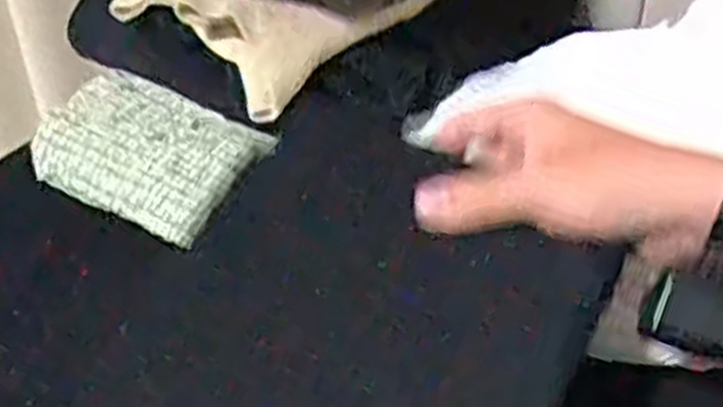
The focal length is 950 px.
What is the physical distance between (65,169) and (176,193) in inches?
3.19

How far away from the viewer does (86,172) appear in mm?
614

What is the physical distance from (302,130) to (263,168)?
1.37 inches

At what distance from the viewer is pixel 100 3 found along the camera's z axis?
0.675m

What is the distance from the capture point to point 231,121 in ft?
2.096

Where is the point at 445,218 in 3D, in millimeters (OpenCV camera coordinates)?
(39, 7, 443)

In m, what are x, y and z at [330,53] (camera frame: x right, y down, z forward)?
(-0.020, -0.095, 0.600)

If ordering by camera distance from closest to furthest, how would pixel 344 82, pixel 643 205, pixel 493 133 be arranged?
pixel 643 205 → pixel 493 133 → pixel 344 82

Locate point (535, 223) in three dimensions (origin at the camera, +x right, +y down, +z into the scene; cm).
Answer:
(7.9, 0.9, 43.2)

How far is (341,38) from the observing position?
597 mm

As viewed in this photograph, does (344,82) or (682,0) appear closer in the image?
(344,82)

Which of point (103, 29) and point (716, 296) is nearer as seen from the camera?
point (716, 296)

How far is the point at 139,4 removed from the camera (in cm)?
63.4

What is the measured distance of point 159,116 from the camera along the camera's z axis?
0.641 meters

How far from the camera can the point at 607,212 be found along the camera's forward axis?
41.8cm

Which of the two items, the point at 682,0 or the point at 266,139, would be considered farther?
the point at 682,0

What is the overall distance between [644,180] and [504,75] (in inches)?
10.20

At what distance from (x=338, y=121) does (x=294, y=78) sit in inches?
1.95

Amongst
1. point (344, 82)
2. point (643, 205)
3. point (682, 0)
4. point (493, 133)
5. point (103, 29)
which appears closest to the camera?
point (643, 205)

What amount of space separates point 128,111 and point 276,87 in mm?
124

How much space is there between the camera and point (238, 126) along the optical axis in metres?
0.632

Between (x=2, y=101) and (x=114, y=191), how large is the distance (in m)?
0.562

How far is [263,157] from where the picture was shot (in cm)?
61.3
